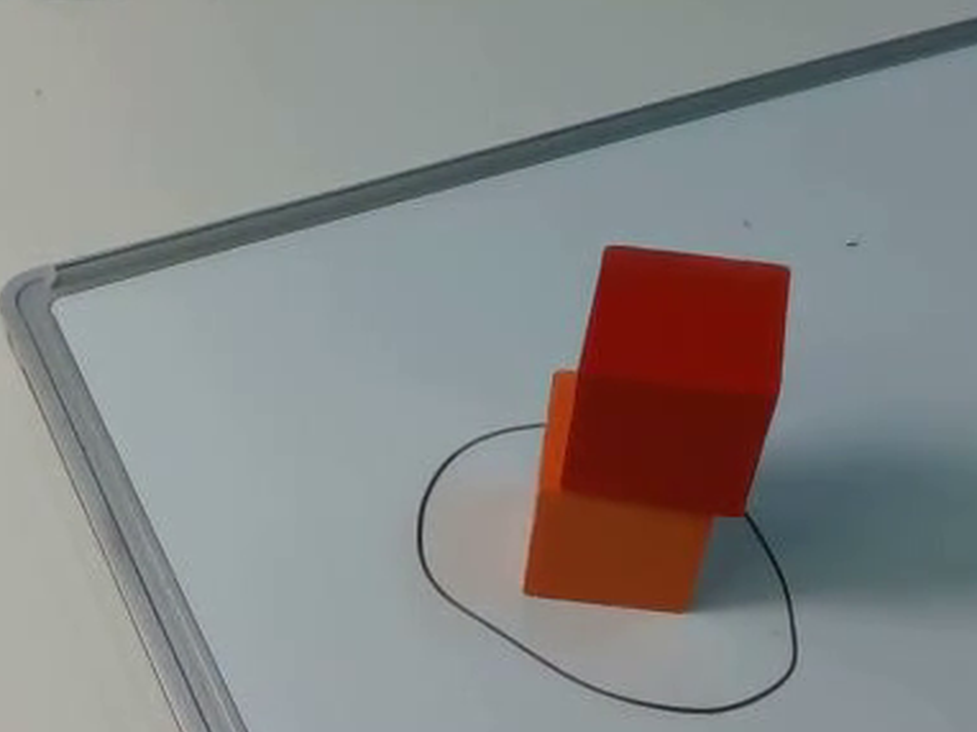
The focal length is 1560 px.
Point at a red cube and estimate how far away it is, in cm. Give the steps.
Position in the image: (686, 331)
Edge pixels: (658, 506), (698, 256)
Size in the image = sqrt((698 - 658)**2 + (506 - 256)**2) = 253 px
True size ~ 6.8 cm
Distance = focal length * true size / size in the image = 1560 * 6.8 / 253 = 41.9 cm
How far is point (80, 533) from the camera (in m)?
0.506
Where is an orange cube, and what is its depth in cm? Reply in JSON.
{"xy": [612, 554], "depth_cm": 45.6}
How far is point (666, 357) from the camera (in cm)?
40.2
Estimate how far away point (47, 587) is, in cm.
49.1
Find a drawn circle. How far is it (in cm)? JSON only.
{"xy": [443, 472], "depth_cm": 51.5}
